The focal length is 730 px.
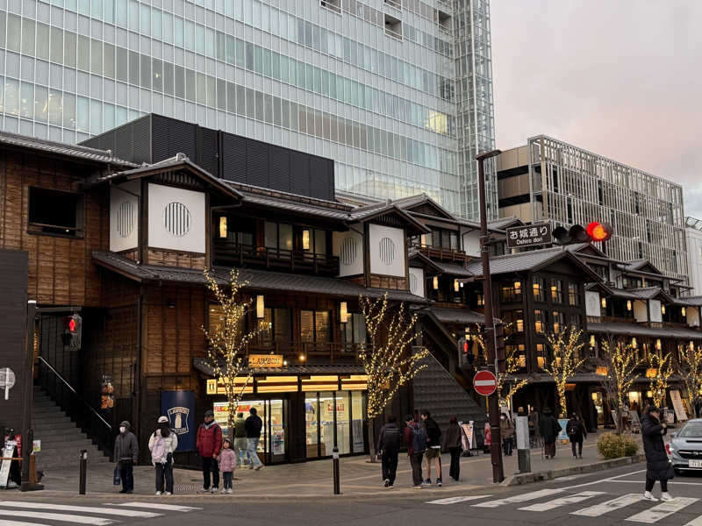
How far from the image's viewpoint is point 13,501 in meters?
17.5

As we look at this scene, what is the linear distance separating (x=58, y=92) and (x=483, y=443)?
4189cm

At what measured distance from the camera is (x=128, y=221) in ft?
87.0

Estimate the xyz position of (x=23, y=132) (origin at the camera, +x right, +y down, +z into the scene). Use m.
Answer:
(-23.85, -9.48, 53.12)

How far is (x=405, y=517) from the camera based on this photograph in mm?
14695

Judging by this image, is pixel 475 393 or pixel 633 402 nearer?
pixel 475 393

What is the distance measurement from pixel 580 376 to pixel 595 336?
7.98m

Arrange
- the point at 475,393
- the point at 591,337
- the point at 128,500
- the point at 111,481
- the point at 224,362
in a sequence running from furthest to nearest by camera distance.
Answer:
1. the point at 591,337
2. the point at 475,393
3. the point at 224,362
4. the point at 111,481
5. the point at 128,500

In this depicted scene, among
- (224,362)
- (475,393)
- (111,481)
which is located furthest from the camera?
(475,393)

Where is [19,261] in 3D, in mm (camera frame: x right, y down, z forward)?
(-11062, -44, 24375)

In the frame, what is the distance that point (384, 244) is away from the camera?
1379 inches

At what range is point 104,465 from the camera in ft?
81.7

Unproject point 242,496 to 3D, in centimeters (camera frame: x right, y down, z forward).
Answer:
(-271, 586, 1828)

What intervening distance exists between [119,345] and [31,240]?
4.78m

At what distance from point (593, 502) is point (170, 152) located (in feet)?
71.9

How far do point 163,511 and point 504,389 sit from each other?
36654 millimetres

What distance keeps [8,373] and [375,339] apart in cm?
1689

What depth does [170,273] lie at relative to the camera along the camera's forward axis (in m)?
25.7

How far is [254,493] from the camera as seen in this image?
1917 cm

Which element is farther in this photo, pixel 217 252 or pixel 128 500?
pixel 217 252

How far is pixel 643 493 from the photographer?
58.6ft

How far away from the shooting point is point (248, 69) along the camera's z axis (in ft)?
229

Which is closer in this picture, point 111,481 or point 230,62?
point 111,481
